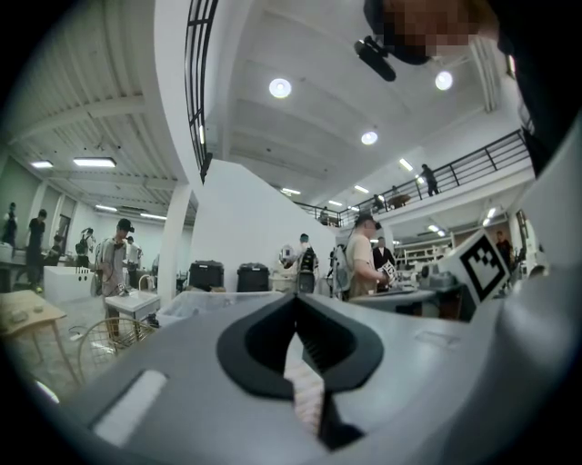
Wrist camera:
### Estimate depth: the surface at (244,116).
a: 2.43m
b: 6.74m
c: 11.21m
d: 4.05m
d

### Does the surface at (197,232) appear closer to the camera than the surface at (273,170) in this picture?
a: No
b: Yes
b

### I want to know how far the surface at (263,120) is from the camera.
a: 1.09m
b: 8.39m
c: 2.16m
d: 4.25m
d

